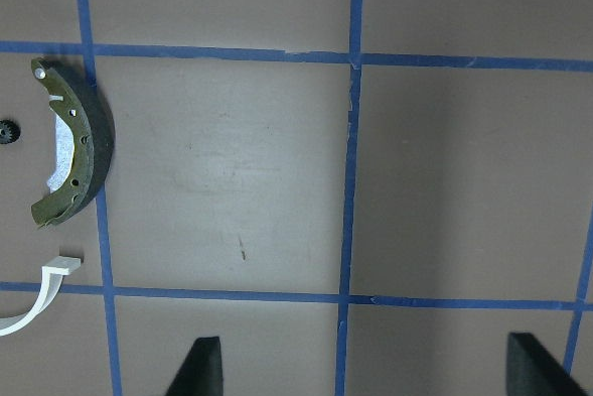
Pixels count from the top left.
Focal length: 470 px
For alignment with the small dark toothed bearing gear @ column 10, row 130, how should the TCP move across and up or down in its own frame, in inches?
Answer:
left by 11.8 inches, up by 2.8 inches
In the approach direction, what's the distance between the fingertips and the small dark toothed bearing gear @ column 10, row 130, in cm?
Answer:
27.4 centimetres
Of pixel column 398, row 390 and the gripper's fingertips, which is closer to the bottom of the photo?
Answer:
pixel column 398, row 390
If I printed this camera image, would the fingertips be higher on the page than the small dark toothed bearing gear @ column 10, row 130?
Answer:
no
